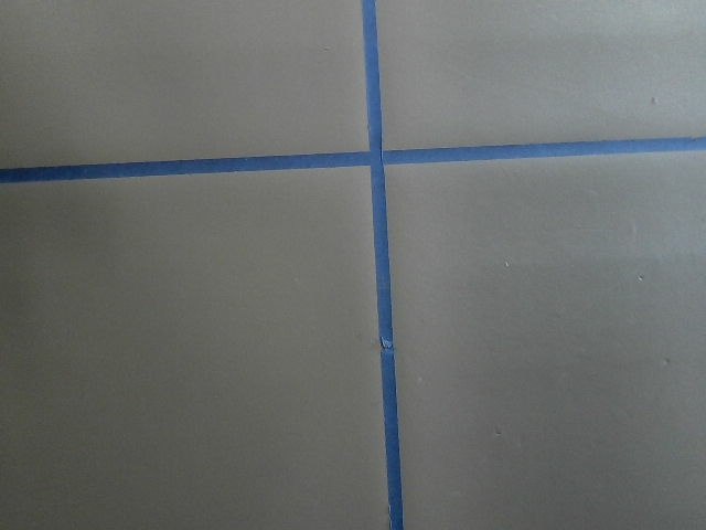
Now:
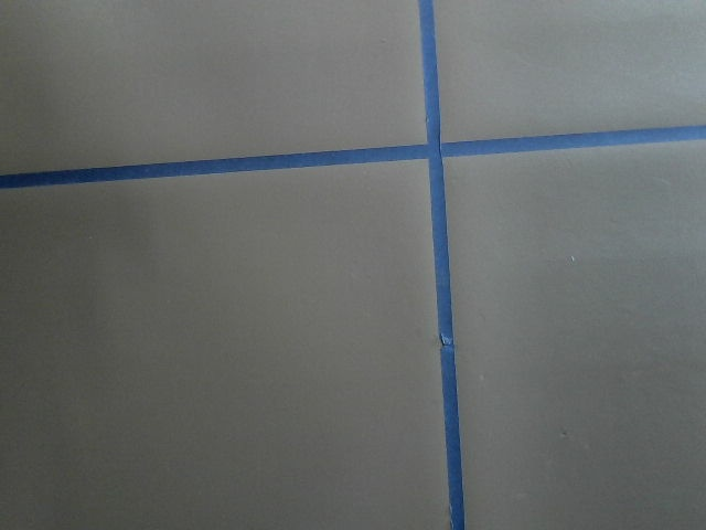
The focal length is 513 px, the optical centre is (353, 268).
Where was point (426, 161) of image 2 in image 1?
[368, 168]
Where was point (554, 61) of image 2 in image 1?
[491, 74]
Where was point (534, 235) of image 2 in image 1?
[471, 242]
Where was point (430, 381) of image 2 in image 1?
[370, 383]
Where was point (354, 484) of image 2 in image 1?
[295, 486]
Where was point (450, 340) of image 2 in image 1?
[390, 343]
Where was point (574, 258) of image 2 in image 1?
[508, 264]
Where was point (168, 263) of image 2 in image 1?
[106, 265]
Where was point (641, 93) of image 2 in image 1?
[571, 108]
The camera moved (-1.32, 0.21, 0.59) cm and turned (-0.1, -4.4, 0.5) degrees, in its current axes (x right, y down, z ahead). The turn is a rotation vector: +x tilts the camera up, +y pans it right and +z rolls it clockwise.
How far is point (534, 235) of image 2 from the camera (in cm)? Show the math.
Same point in image 1: (471, 242)
Lens distortion: small
Corrected for the turn = (471, 242) rotated by (0.1, 4.4, -0.5) degrees = (513, 239)
Shift in x = 513 - 534 = -21 px
Pixels from centre = 513 - 353 = 160 px
Depth = (focal length * move right - pixels from centre * move ahead) / shift = (513 * (-1.32) - 160 * 0.59) / (-21) = (-677.16 - 94.4) / (-21) = -771.56 / (-21) = 36.7 cm
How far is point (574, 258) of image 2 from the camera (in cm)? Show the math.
Same point in image 1: (508, 264)
Lens distortion: small
Corrected for the turn = (508, 264) rotated by (0.1, 4.4, -0.5) degrees = (552, 261)
Shift in x = 552 - 574 = -22 px
Pixels from centre = 552 - 353 = 199 px
Depth = (focal length * move right - pixels from centre * move ahead) / shift = (513 * (-1.32) - 199 * 0.59) / (-22) = (-677.16 - 117.41) / (-22) = -794.57 / (-22) = 36.1 cm
